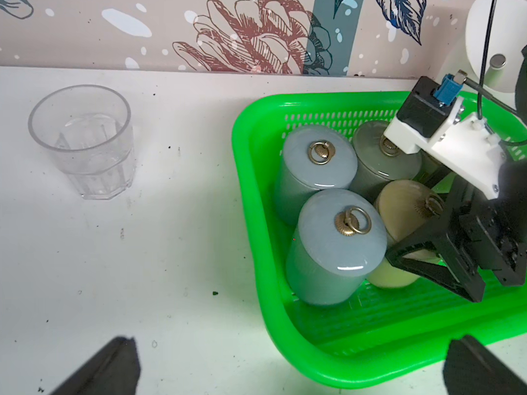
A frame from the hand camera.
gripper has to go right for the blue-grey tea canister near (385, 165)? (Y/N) Y
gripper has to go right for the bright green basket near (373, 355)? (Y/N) Y
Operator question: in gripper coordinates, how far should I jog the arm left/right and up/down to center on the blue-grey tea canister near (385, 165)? Aligning the claw with the blue-grey tea canister near (385, 165) in the gripper's own frame takes 9 cm right and 7 cm down.
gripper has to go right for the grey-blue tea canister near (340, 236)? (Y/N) Y
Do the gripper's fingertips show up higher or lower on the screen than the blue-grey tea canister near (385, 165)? In the photo, the gripper's fingertips appear lower than the blue-grey tea canister near (385, 165).
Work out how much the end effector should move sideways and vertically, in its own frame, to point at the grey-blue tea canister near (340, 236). Move the gripper 4 cm right and 8 cm down.
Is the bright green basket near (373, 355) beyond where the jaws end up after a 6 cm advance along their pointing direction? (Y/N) Y
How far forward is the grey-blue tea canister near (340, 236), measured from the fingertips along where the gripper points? Looks like 14 cm.
